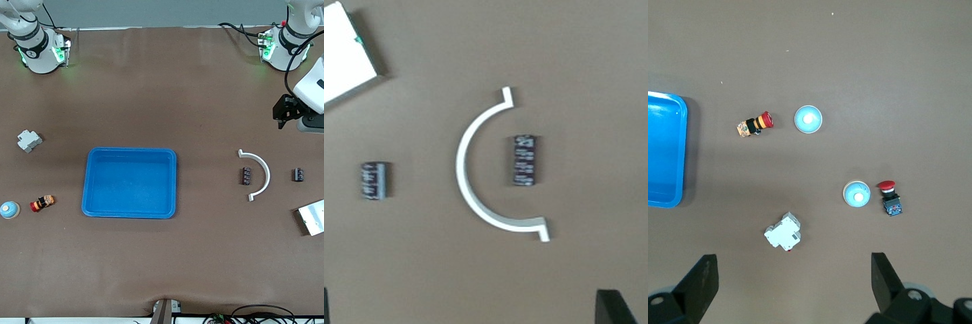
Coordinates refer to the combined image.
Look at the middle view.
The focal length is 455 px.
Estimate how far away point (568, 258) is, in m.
0.595
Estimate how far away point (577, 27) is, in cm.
56.3
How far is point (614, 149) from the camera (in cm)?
57.6
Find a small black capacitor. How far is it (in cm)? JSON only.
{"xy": [378, 179], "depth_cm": 57.4}
